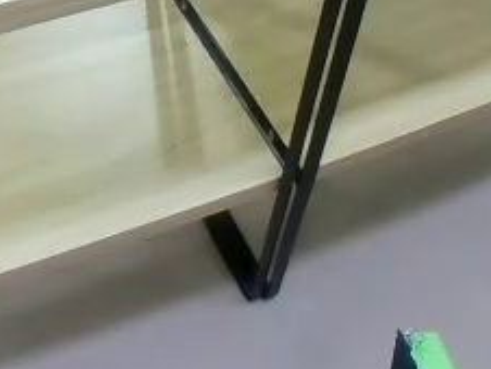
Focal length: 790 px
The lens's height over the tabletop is 21 inches.
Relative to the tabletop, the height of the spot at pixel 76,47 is 6 inches.
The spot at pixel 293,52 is 6 inches above the tabletop.
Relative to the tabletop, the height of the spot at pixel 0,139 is 6 inches.
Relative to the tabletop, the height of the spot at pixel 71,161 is 6 inches.
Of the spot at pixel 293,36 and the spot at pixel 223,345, the spot at pixel 223,345 is lower.
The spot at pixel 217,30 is 6 inches above the tabletop.
